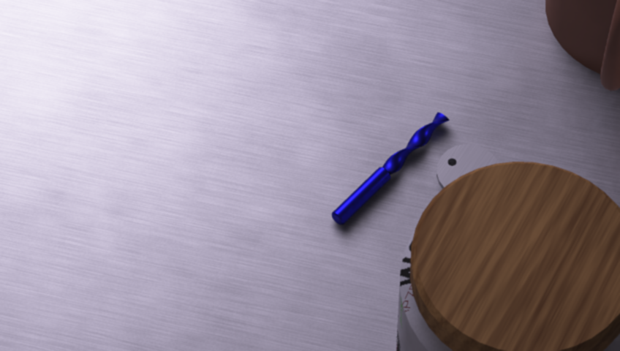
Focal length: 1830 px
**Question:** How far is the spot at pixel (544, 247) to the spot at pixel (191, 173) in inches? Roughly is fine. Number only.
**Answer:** 9

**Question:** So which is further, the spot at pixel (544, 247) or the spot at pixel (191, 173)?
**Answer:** spot at pixel (191, 173)

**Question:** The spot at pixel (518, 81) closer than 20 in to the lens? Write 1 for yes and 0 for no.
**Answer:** 0

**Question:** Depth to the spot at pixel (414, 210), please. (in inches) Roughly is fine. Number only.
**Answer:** 31

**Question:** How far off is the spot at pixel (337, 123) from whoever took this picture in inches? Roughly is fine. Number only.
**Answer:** 32

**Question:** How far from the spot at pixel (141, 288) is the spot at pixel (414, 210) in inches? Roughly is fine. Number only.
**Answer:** 5

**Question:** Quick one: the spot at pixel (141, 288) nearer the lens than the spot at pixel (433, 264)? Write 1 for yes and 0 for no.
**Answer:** 0

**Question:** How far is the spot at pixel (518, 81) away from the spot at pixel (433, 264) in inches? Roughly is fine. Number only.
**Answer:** 8

